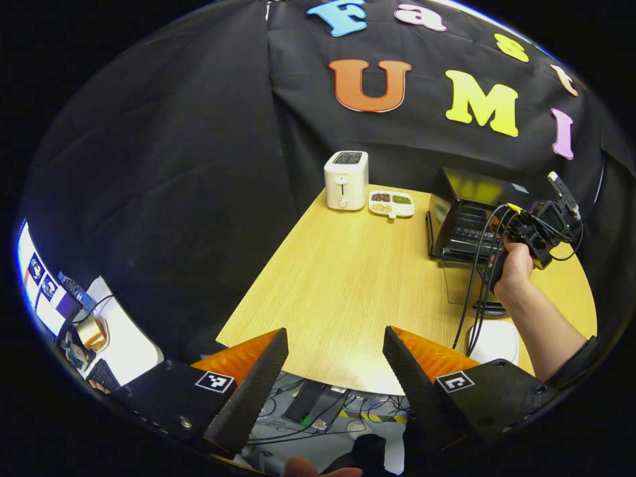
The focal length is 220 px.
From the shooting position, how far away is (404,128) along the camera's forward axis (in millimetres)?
710

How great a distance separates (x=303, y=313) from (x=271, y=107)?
0.855 m

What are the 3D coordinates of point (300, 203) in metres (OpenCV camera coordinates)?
(-0.093, -0.205, 1.089)

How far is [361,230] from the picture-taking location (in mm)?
590

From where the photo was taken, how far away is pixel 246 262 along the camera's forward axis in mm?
883

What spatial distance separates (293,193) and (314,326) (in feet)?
2.651

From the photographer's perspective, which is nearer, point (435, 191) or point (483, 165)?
point (435, 191)

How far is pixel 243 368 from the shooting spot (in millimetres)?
88

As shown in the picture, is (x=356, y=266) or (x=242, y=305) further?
(x=356, y=266)

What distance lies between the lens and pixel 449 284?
411 millimetres

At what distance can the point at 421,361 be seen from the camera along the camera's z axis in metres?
0.087

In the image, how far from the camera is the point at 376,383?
0.866 ft

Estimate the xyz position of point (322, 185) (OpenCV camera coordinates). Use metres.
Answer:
(0.017, -0.291, 0.991)

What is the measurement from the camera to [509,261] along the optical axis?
186 millimetres

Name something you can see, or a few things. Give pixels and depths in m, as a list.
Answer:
- tabletop (348,277): 0.459 m

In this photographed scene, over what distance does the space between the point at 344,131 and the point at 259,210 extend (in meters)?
0.523

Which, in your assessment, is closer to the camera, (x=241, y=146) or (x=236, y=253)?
(x=241, y=146)

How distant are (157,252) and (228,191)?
0.353 m
